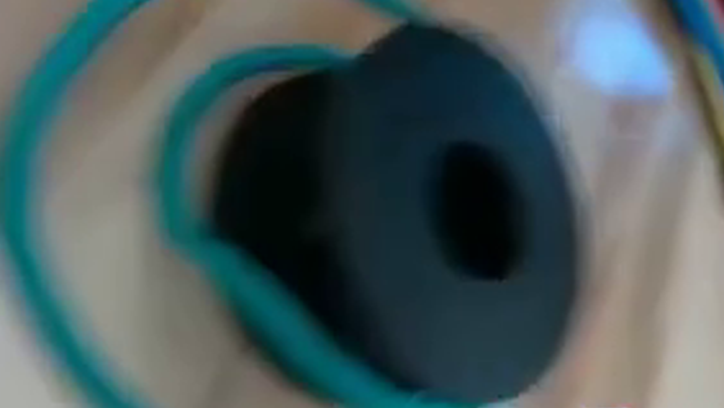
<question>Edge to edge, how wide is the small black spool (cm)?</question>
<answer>6.7</answer>
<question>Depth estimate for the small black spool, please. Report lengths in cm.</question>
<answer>13.0</answer>
